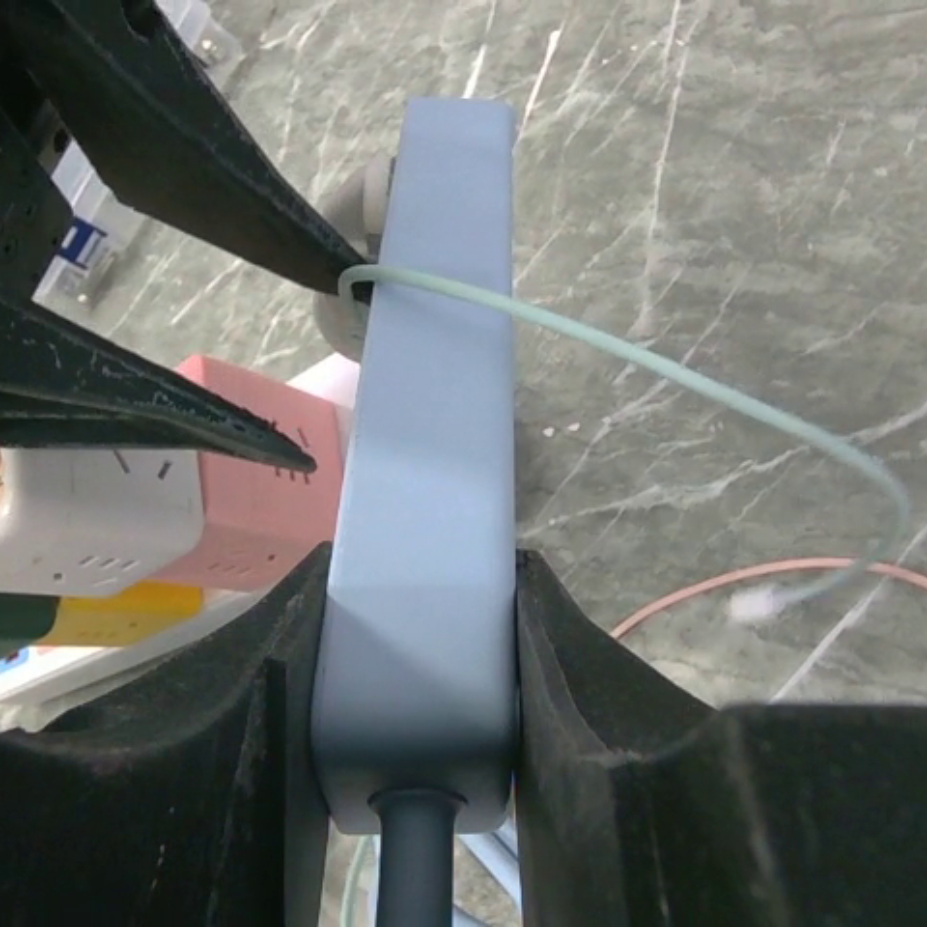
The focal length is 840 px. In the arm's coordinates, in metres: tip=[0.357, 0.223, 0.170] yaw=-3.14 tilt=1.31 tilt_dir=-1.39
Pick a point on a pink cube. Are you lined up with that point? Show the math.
Pink cube: pixel (267, 506)
Going straight down, the gripper lands at: (429, 564)
Gap right in the picture ≈ -0.113 m
Gap up in the picture ≈ 0.049 m
Picture right, in the arm's axes = (cos(yaw), sin(yaw)) = (cos(-3.14), sin(-3.14)) = (-1.000, -0.002)
Picture up, in the arm's axes = (-sin(yaw), cos(yaw)) = (0.002, -1.000)
Move = gap right × picture right + gap up × picture up = -0.113 × (-1.000, -0.002) + 0.049 × (0.002, -1.000) = (0.113, -0.049) m
Target = tip + move = (0.357, 0.223) + (0.113, -0.049) = (0.470, 0.174) m
Distance to move = √(0.113² + (-0.049)²) = 0.123 m
Lined up (within 0.02 m)? 0.123 ≥ 0.02, so no
